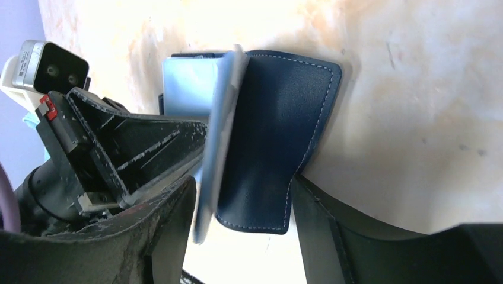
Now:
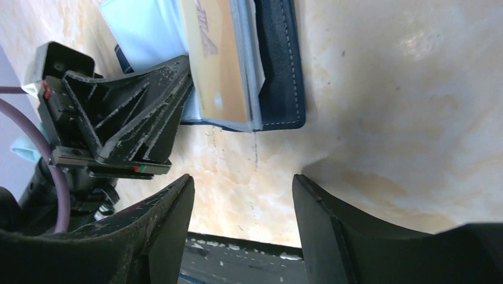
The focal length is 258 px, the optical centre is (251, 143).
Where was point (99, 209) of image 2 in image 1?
hidden
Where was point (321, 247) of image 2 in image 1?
on the gripper
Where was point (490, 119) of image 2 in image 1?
out of view
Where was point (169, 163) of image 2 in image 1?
hidden
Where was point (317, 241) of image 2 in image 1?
on the gripper
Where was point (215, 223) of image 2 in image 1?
[206, 272]
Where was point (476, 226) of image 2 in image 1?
on the gripper
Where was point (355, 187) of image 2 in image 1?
out of view
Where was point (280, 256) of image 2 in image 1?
out of view
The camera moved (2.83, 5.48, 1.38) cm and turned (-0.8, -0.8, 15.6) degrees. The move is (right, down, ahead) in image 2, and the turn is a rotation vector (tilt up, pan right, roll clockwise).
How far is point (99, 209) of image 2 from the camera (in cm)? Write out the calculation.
Same point in image 1: hidden, so can't triangulate
Depth ≈ 22.7 cm
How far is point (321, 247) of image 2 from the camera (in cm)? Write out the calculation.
Same point in image 1: it moves with the camera, so can't triangulate
Depth ≈ 9.6 cm
